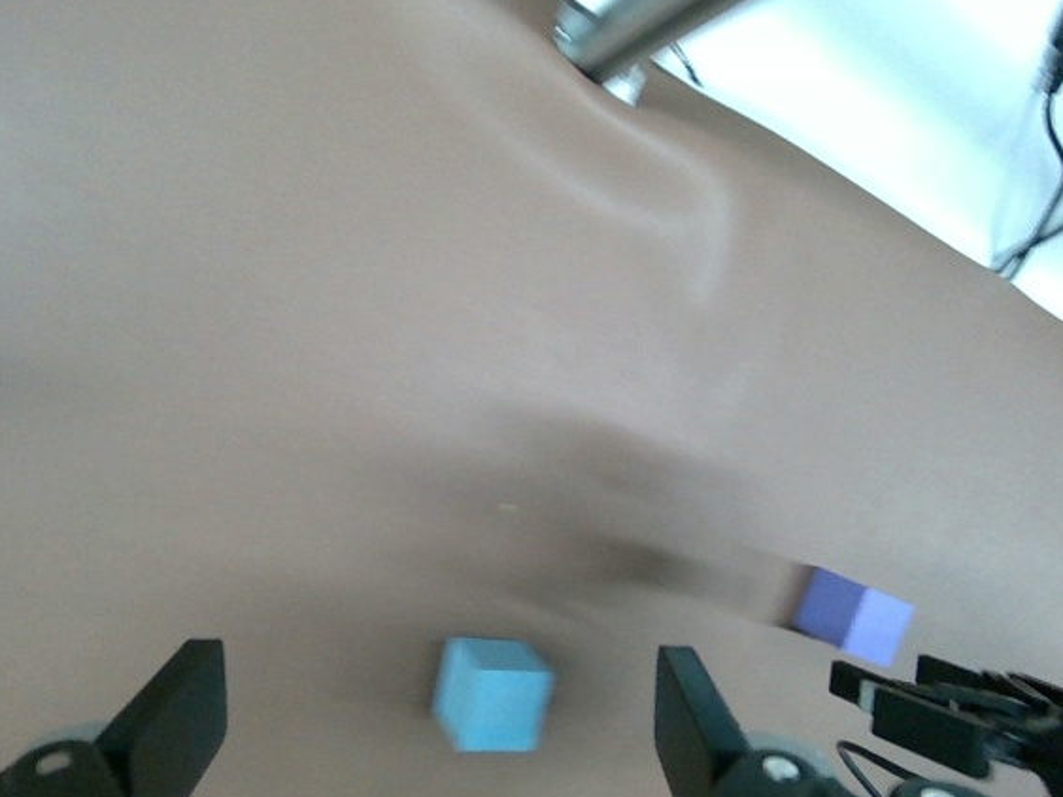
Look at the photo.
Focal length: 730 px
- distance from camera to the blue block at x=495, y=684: 52.0 cm
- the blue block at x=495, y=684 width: 8.6 cm
